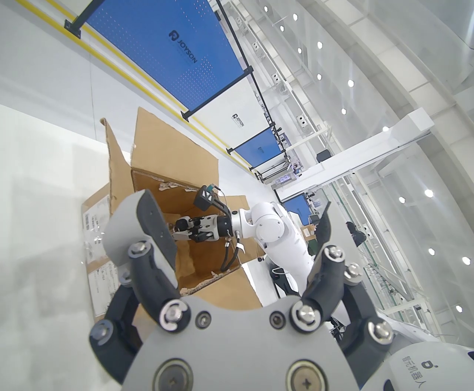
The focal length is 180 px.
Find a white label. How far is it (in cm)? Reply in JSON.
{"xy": [94, 219], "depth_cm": 32.6}
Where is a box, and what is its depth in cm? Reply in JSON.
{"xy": [170, 166], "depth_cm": 39.1}
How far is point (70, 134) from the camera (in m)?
0.393
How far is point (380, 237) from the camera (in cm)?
671.8
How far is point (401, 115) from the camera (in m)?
5.263
